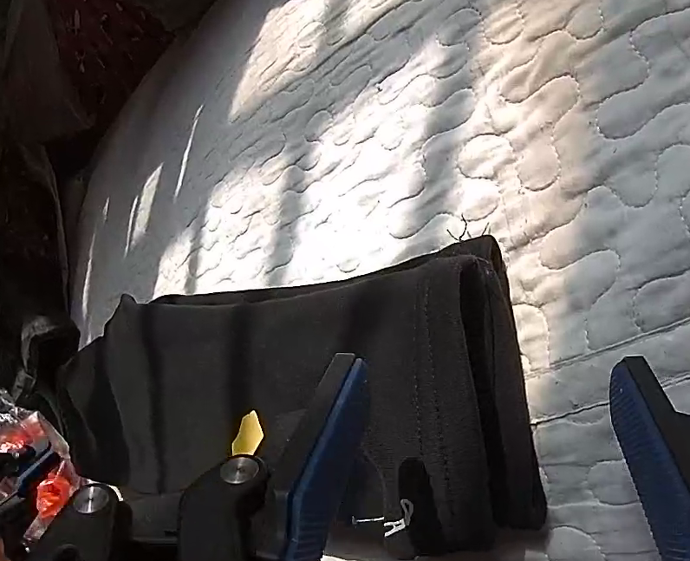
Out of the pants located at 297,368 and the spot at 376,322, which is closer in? the spot at 376,322
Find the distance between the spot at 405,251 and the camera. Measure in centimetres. about 20.4 cm
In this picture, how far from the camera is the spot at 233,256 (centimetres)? about 31.1 cm
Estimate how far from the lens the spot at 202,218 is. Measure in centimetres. about 35.0 cm
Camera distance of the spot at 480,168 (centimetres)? about 18.0 cm
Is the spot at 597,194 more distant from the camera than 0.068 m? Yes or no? yes
